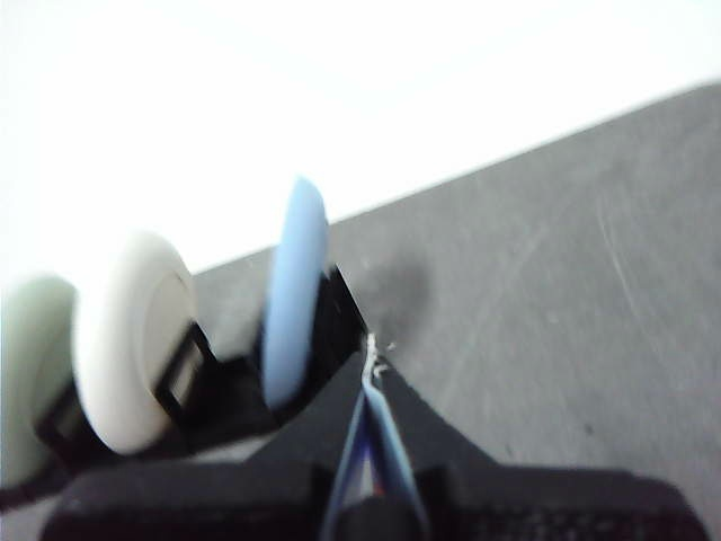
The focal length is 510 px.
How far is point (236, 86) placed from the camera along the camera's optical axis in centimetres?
72.3

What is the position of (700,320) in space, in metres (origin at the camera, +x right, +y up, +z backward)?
(0.238, -0.037, -0.367)

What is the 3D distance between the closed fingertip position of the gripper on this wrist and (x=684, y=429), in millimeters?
263

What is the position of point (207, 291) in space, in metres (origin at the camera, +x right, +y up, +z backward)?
(-0.250, -0.035, -0.786)

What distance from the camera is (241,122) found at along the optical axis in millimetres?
747

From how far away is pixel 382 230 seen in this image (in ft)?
2.395

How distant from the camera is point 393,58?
701mm

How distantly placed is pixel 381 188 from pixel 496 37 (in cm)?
26.3

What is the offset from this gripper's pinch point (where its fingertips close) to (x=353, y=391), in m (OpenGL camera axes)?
(-0.003, 0.000, 0.028)

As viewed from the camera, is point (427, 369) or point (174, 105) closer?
point (427, 369)

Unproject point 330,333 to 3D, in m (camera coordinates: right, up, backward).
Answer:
(-0.032, -0.052, -0.414)

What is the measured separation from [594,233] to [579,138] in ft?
0.912

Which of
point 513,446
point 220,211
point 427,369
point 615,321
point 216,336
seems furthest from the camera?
point 220,211

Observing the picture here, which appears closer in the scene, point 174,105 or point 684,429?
point 684,429

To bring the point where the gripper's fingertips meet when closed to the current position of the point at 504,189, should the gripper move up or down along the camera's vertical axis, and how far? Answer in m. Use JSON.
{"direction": "up", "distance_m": 0.133}

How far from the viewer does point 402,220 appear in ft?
2.404

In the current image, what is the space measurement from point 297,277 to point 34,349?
10.92 inches

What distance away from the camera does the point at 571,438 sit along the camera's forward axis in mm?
329

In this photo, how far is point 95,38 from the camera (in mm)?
693

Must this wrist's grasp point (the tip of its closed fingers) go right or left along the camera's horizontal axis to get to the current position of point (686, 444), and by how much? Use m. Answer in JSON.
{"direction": "right", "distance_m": 0.184}

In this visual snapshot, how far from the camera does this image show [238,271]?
31.96 inches

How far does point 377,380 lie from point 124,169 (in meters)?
0.794

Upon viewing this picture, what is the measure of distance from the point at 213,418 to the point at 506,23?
60.4 cm

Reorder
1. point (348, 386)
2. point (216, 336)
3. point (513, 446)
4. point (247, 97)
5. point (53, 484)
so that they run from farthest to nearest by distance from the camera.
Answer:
point (247, 97) > point (216, 336) > point (53, 484) > point (513, 446) > point (348, 386)

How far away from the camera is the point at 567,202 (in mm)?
591

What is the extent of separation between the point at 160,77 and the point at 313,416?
746 millimetres

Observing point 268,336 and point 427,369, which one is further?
point 427,369
